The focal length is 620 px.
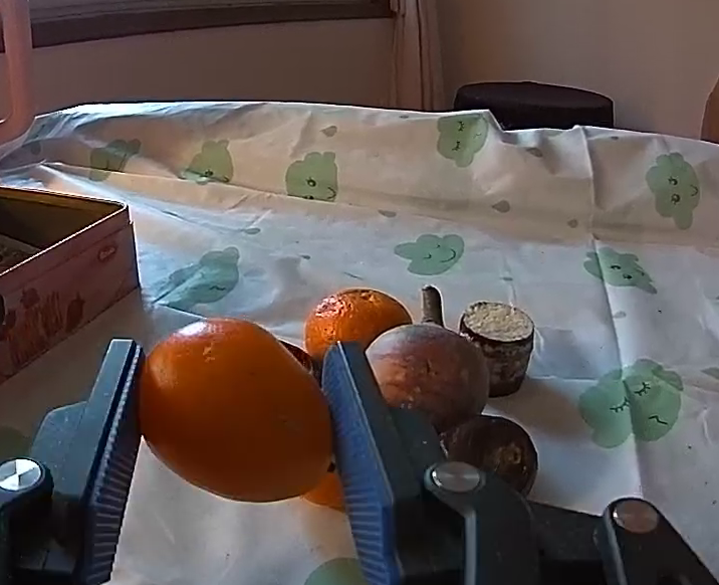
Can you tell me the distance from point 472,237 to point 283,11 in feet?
5.518

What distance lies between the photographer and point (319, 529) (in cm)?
19.2

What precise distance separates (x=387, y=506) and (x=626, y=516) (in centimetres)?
3.4

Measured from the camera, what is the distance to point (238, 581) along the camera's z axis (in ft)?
0.554

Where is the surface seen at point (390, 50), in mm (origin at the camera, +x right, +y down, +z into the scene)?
(149, -968, 2377)

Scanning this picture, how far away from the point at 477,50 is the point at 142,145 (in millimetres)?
2302

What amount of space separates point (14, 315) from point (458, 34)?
2.608 meters

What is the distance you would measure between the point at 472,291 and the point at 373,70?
2.150 m

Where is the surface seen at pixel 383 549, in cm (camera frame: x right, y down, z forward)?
(0.4, 3.4, 7.7)

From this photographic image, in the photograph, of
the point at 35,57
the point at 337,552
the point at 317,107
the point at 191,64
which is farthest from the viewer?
the point at 191,64

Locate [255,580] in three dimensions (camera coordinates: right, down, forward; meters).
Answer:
(-0.027, 0.087, 0.170)

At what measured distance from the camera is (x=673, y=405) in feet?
0.803

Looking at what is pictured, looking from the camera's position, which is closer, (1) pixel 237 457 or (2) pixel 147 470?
(1) pixel 237 457

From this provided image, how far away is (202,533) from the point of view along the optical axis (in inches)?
7.28

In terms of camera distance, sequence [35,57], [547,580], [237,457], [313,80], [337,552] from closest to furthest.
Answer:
1. [547,580]
2. [237,457]
3. [337,552]
4. [35,57]
5. [313,80]

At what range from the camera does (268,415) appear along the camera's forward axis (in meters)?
0.106

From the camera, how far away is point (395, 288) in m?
0.348

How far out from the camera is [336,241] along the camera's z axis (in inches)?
16.12

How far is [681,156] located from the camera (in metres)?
0.433

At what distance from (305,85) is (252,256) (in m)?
1.783

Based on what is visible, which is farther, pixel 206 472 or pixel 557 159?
pixel 557 159

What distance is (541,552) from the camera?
7.7 centimetres

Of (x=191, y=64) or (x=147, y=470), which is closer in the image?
(x=147, y=470)
